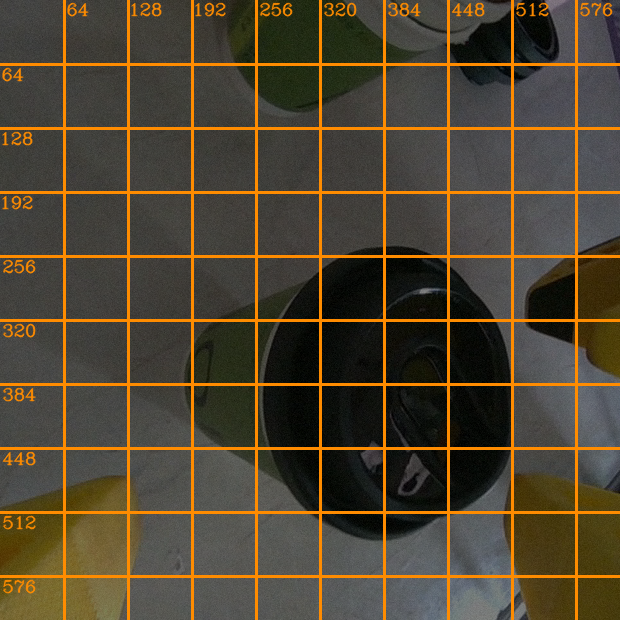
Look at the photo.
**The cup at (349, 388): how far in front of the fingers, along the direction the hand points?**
Along the gripper's pointing direction, the cup at (349, 388) lies ahead of the fingertips by 0.045 metres.

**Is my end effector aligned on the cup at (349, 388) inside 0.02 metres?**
yes

